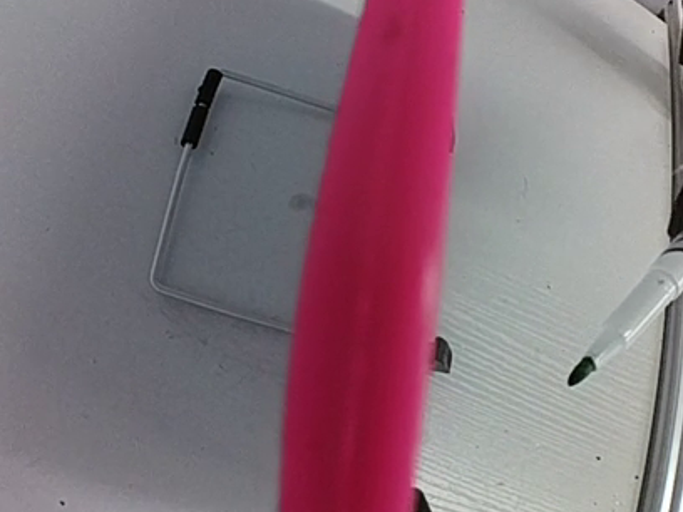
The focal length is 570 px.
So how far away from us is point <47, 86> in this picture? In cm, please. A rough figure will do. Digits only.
32
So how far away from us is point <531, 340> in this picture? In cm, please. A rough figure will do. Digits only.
35
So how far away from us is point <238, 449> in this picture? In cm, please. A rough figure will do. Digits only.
28
